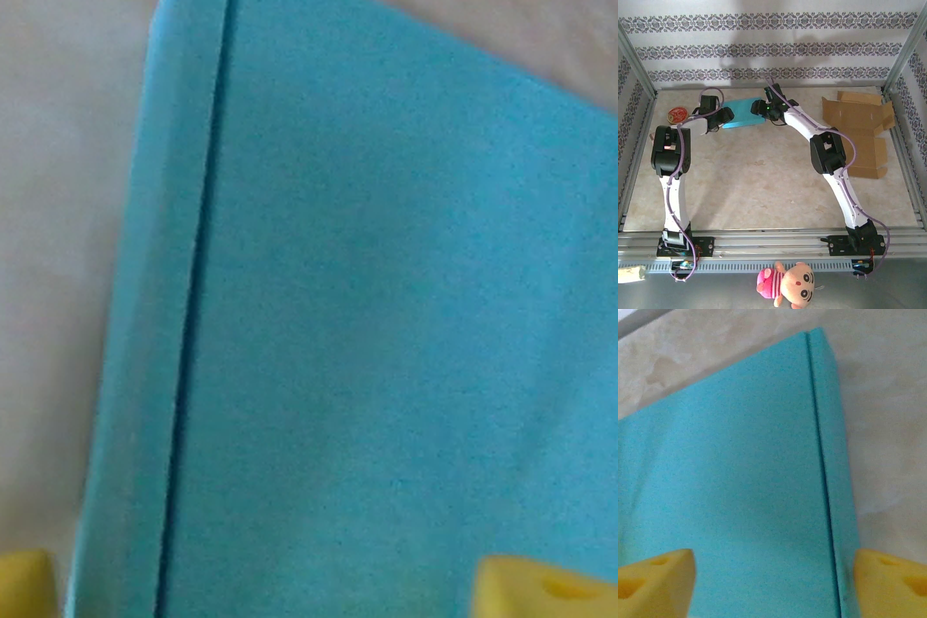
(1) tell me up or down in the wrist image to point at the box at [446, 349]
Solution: up
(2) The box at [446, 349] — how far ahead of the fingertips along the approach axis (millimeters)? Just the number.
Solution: 46
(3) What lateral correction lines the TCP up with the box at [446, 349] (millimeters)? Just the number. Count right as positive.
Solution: 34
